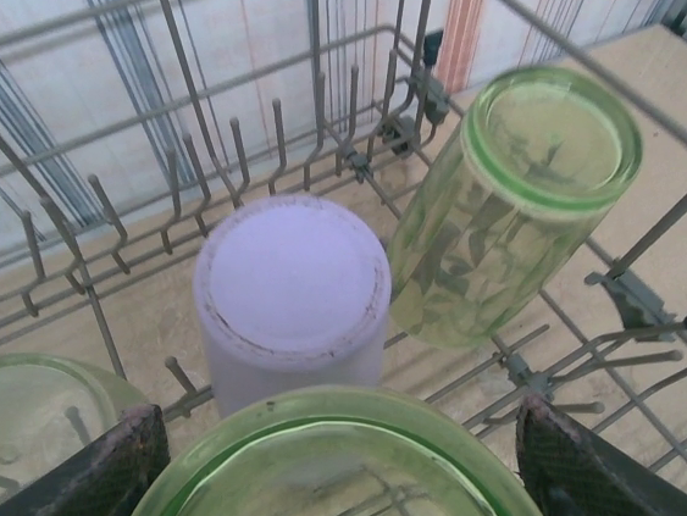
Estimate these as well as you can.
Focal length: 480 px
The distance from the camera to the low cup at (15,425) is 13.5 centimetres.
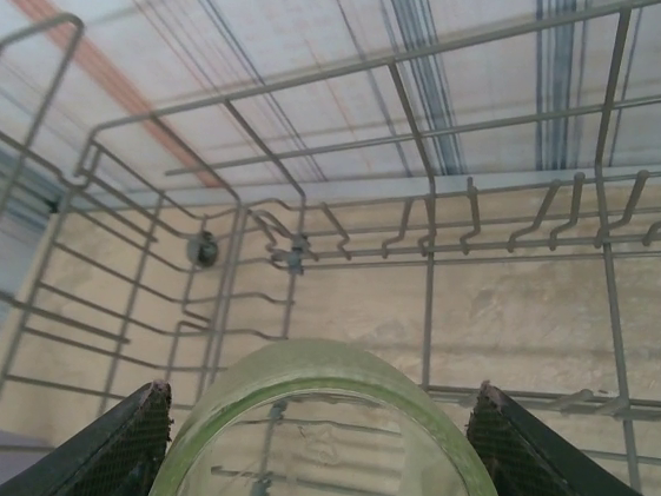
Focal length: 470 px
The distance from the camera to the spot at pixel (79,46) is 36.9 centimetres.
